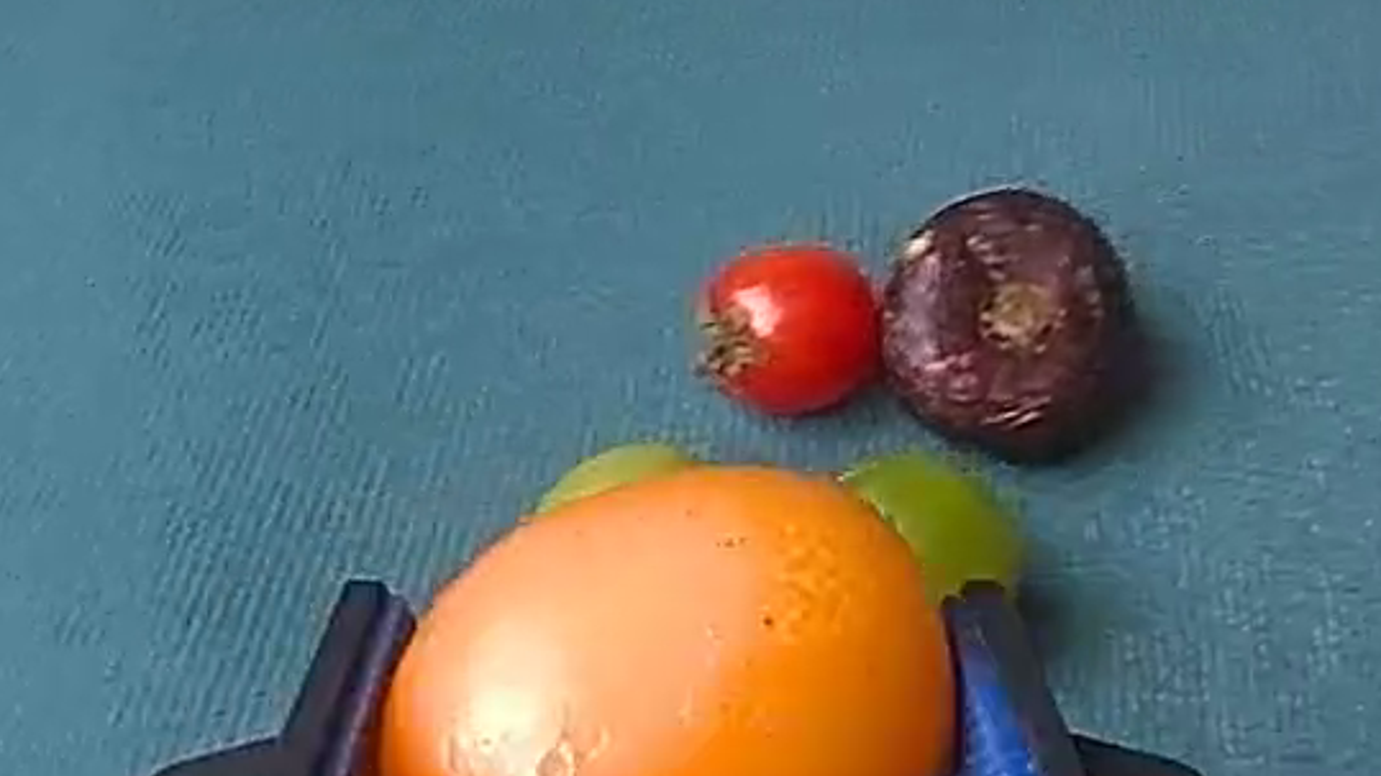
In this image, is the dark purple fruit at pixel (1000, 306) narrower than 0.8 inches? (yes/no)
no
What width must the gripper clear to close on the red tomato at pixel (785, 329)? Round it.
approx. 1 inch
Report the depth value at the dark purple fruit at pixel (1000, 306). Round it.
approx. 9 inches
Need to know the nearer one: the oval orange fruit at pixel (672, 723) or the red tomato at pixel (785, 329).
the oval orange fruit
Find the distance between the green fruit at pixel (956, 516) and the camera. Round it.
approx. 8 inches
